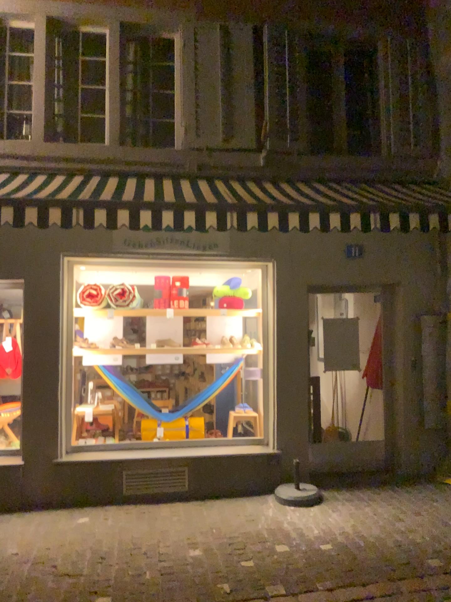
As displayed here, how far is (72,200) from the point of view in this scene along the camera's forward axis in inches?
156

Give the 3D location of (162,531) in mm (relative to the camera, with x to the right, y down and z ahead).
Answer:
(-525, 1988, 4230)

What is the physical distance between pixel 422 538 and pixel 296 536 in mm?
995

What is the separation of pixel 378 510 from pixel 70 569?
2.67m

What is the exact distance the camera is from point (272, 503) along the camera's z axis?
188 inches

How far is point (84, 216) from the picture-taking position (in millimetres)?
3791

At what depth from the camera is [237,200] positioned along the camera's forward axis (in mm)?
4328

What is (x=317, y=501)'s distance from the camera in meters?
4.73

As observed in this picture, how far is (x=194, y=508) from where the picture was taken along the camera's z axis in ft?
15.7

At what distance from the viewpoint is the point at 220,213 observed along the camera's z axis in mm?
3994

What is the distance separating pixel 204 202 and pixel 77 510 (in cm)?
315

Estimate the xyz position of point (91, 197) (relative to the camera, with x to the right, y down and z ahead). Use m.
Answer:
(-1.08, -0.79, 4.10)

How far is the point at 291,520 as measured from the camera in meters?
4.38

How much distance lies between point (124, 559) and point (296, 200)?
3.17 m

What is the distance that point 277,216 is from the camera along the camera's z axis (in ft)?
13.2

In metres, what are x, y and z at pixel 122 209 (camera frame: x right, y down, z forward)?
(-0.79, -0.65, 3.87)
